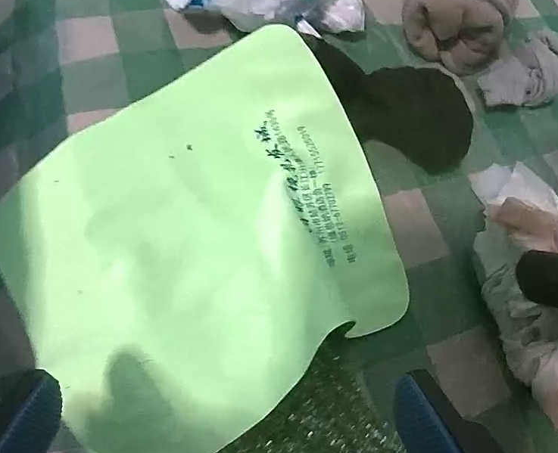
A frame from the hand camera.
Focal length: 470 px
- Order the spot at pixel (72, 32) and the spot at pixel (369, 434) by distance to the camera: which is closest?
- The spot at pixel (369, 434)
- Order the spot at pixel (313, 178) and the spot at pixel (544, 240) by distance to the camera: which is closest?
- The spot at pixel (544, 240)
- Estimate the camera's range to the spot at pixel (14, 37).
- 0.218 metres
- How long would a straight line from the spot at pixel (72, 32) to the spot at pixel (544, 240) be?
- 0.241 metres
- Kindly provide the distance between the spot at pixel (369, 434) and the spot at pixel (398, 176).
- 0.119 metres
- Camera distance of the spot at pixel (328, 120)?
- 0.193 metres
